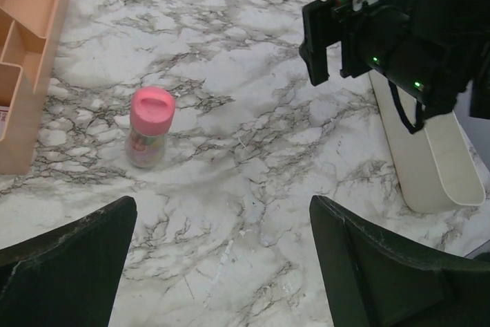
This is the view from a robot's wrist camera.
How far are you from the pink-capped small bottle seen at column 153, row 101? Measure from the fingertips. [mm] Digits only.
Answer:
170
